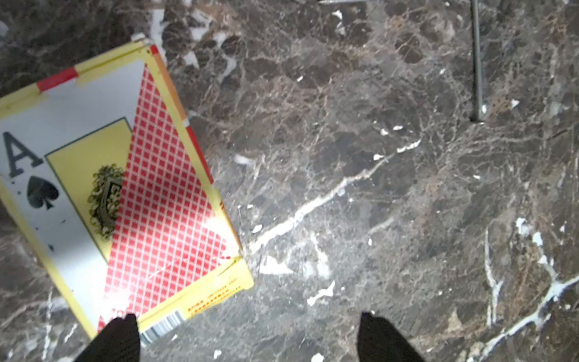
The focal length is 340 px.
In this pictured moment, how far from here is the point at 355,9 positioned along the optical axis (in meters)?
0.165

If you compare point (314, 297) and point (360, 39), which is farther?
point (314, 297)

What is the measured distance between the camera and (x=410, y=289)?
226 mm

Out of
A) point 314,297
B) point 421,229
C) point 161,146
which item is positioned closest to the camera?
point 161,146

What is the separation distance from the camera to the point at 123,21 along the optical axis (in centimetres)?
12.1

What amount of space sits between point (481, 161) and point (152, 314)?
0.684ft

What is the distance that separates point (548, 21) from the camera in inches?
9.02

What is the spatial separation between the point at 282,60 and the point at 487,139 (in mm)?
148

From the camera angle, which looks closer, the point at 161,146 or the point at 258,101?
the point at 161,146

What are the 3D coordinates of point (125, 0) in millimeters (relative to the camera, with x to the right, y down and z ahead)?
(-64, -66, 119)

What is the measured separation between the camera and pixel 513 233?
0.849 ft

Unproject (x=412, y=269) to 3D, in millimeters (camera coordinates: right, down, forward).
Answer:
(73, 48, 223)

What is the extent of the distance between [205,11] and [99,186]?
7.9 centimetres

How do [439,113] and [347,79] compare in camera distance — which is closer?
[347,79]

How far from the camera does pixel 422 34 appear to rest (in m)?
0.187

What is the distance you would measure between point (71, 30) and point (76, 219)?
6.6 cm

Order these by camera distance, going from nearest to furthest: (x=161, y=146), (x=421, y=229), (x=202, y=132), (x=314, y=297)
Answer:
1. (x=161, y=146)
2. (x=202, y=132)
3. (x=314, y=297)
4. (x=421, y=229)

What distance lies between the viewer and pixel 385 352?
0.293ft

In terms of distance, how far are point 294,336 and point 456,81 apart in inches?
6.43

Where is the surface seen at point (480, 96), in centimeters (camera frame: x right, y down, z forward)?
(11.3, -4.9, 21.2)

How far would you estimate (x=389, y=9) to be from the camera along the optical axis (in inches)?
6.84

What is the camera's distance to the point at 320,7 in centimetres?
15.7

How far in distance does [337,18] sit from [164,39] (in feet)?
0.275
